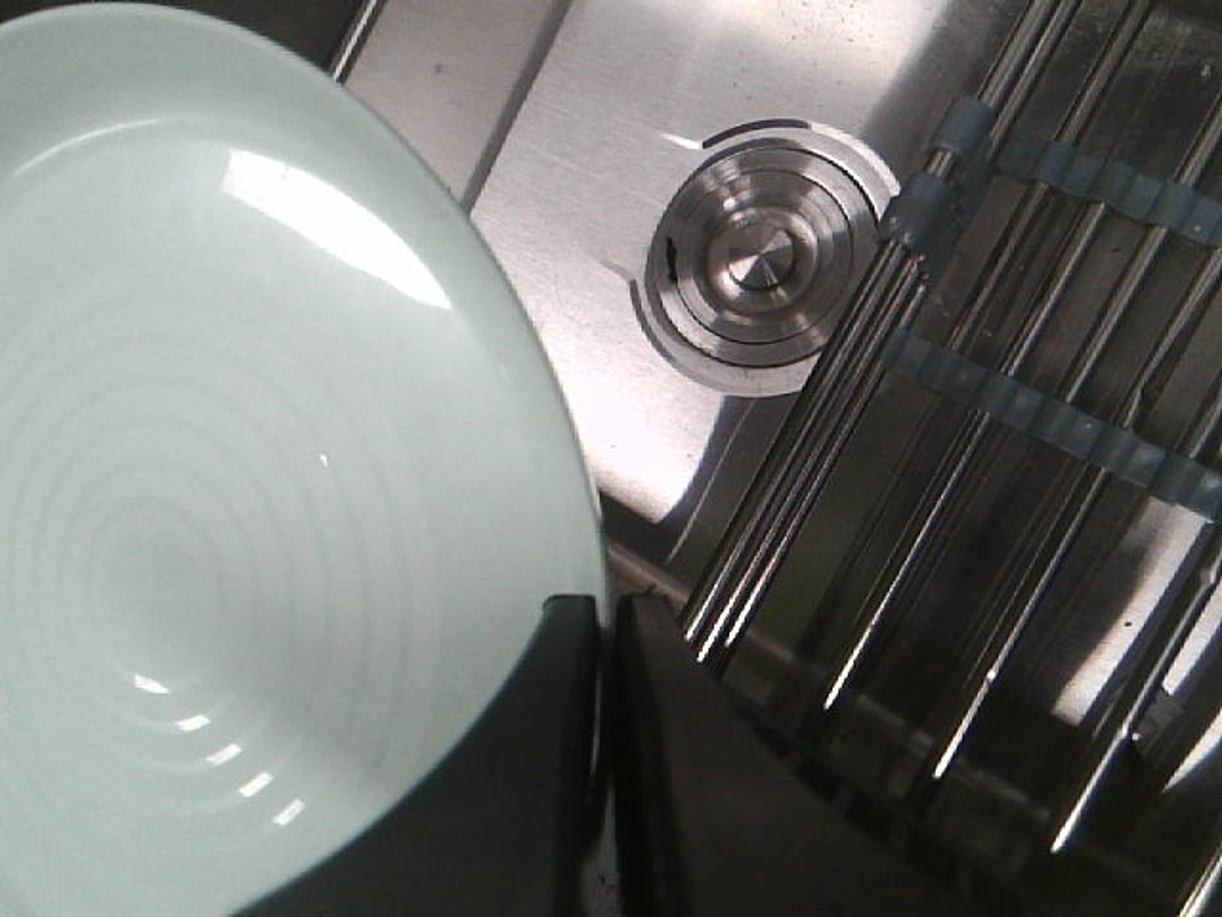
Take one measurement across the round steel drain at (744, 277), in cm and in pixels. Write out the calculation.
Physical size ~ 13.4 cm
Edge pixels: (693, 377), (819, 136)
Size in the image = sqrt((819 - 693)**2 + (377 - 136)**2) = 272 px
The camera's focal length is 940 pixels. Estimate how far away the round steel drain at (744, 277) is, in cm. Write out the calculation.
Depth = focal length * physical size / size in the image = 940 * 13.4 / 272 = 46.3 cm
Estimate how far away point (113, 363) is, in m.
0.155
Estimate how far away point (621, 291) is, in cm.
48.9
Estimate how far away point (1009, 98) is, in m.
0.274
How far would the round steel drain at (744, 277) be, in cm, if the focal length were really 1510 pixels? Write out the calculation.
Depth = focal length * physical size / size in the image = 1510 * 13.4 / 272 = 74.4 cm
